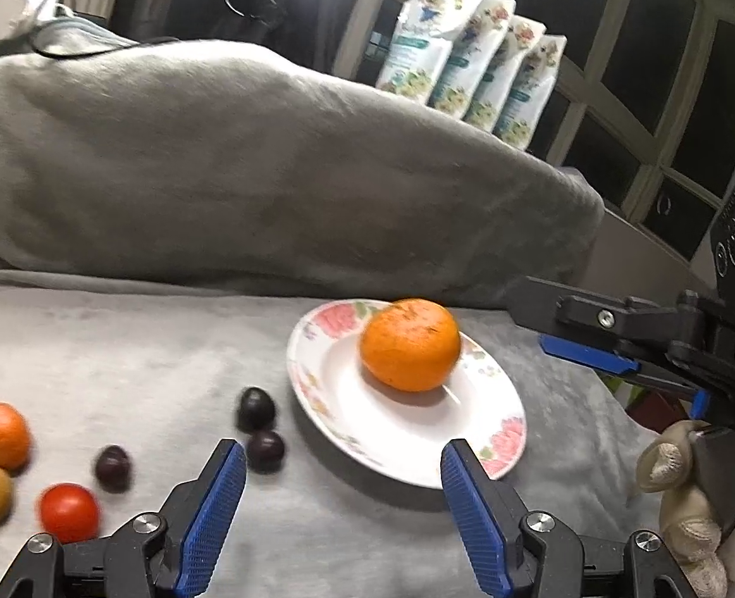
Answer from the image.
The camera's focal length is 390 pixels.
the spot at (577,413) z distance from camera:
346 millimetres
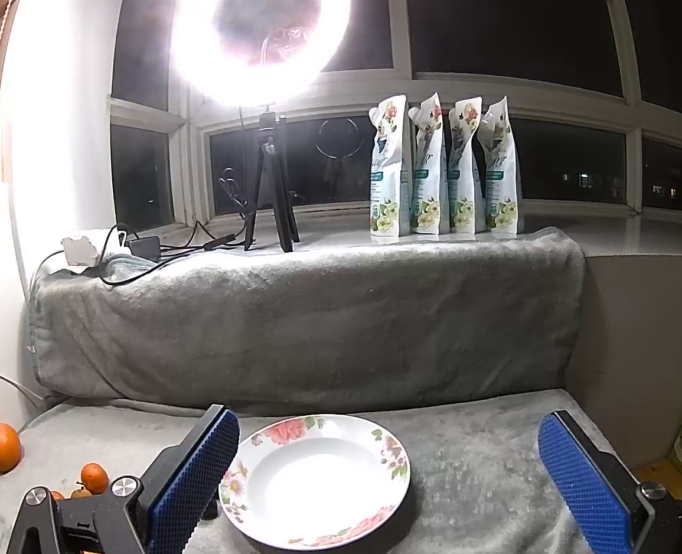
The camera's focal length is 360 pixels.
the spot at (322,335) z distance from camera:
413 millimetres
